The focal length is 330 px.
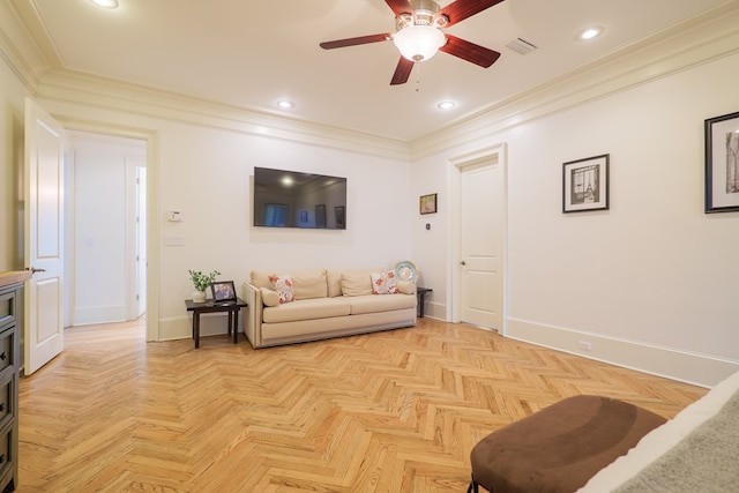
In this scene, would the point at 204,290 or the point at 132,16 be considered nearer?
the point at 132,16

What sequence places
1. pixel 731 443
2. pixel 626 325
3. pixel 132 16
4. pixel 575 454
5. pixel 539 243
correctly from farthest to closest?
pixel 539 243
pixel 626 325
pixel 132 16
pixel 575 454
pixel 731 443

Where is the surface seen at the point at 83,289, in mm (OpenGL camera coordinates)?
(-3934, -588, -4527)

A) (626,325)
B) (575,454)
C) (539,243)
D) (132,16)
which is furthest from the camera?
(539,243)

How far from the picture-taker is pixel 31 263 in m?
2.75

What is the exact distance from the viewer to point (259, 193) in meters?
4.21

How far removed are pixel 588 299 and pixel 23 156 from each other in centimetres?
547

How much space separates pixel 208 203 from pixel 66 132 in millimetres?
2076

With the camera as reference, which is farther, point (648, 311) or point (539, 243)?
point (539, 243)

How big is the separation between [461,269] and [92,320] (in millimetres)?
5208

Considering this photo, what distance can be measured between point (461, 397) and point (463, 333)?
1849 mm

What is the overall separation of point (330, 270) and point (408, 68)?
9.24ft

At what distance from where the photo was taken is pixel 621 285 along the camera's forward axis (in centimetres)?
300

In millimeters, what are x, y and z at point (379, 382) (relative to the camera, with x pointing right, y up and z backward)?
(79, -1096, -2646)

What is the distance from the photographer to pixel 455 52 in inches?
90.4

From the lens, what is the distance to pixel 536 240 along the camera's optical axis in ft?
12.1

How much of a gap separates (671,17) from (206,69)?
3920 mm

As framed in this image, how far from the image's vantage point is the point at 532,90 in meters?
3.61

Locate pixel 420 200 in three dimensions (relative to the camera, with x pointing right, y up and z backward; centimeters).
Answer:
(82, 74, -525)

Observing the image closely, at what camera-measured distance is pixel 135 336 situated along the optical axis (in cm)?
393

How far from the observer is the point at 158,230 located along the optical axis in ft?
12.2

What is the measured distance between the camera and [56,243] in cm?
316

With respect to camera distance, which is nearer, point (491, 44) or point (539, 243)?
point (491, 44)
